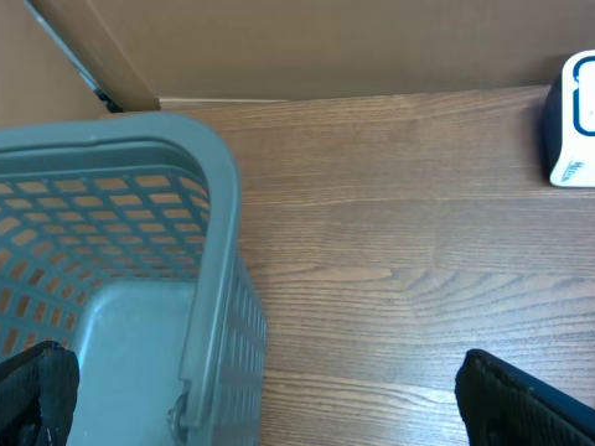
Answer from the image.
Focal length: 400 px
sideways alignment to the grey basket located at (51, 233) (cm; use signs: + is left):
20.2
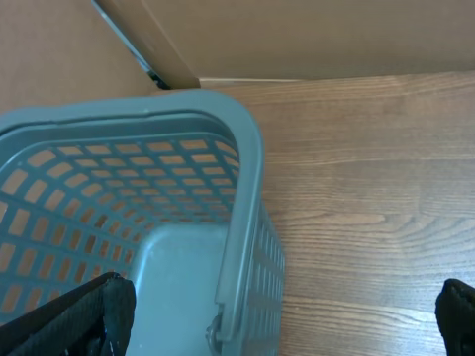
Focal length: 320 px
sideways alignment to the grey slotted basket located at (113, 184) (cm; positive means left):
20.3
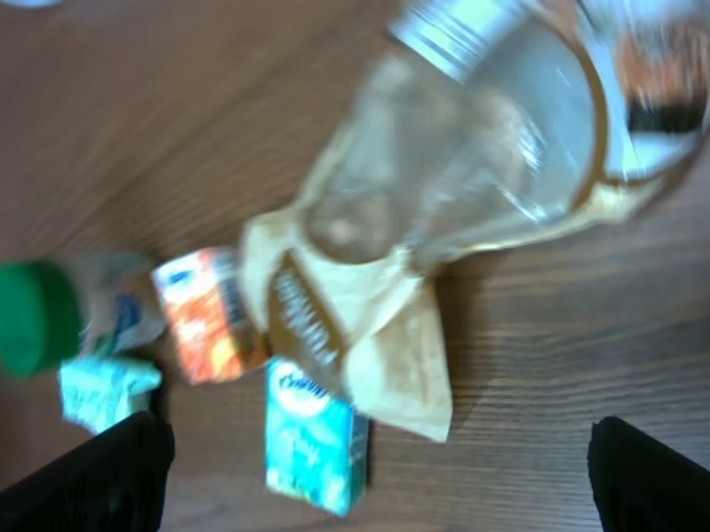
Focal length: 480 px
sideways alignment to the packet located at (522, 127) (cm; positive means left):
-4.3
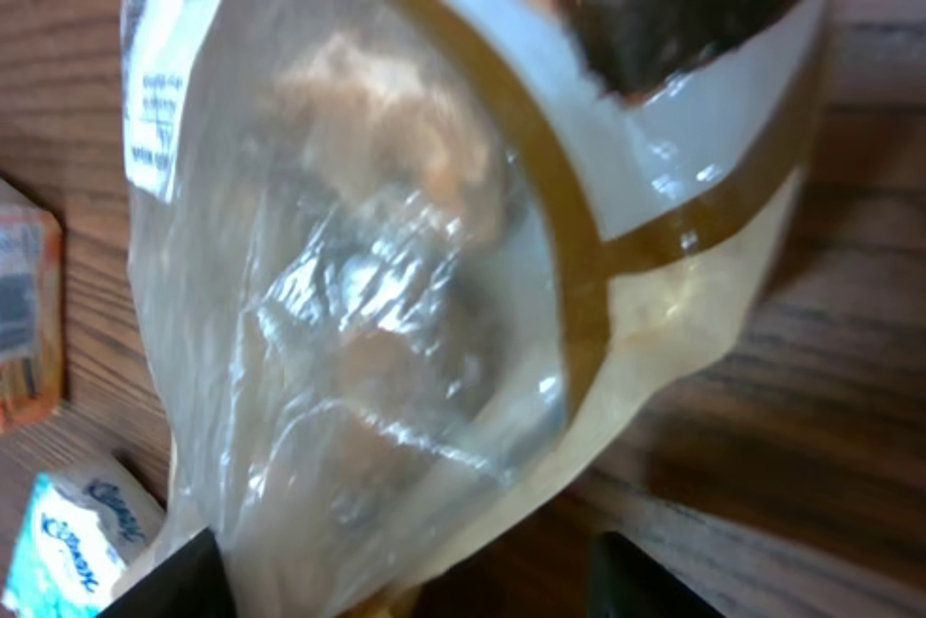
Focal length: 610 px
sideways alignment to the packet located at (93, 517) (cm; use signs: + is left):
9.8
